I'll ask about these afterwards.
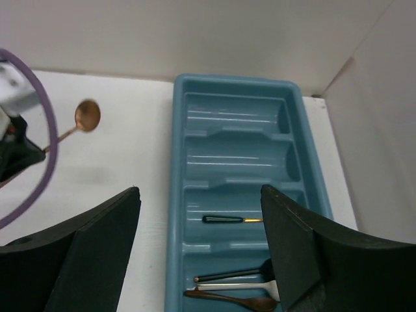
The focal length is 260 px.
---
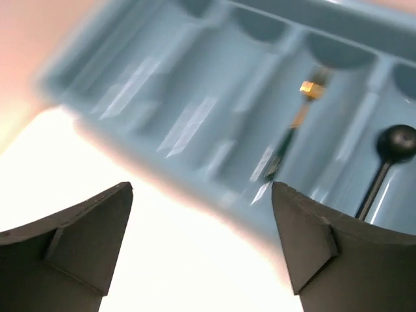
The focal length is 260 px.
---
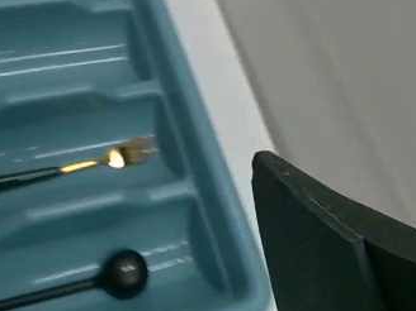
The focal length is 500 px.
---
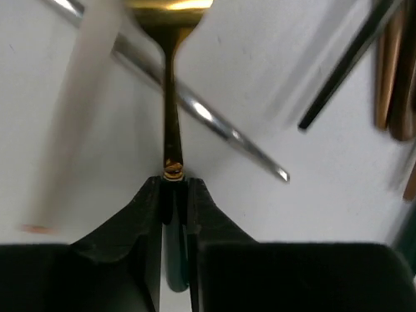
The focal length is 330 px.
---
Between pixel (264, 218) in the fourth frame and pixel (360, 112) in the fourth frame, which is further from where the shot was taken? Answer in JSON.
{"estimate": "pixel (264, 218) in the fourth frame"}

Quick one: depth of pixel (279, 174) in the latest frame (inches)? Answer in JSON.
{"estimate_in": 5.9}

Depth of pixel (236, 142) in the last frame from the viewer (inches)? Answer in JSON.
{"estimate_in": 5.5}

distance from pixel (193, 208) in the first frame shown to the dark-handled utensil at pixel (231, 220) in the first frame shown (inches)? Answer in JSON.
{"estimate_in": 3.1}

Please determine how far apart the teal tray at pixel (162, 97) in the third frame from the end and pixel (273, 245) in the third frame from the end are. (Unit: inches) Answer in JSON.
{"estimate_in": 9.4}

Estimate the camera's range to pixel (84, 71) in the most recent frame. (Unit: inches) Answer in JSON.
{"estimate_in": 4.7}

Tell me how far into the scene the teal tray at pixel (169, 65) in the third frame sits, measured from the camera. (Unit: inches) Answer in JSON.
{"estimate_in": 20.9}

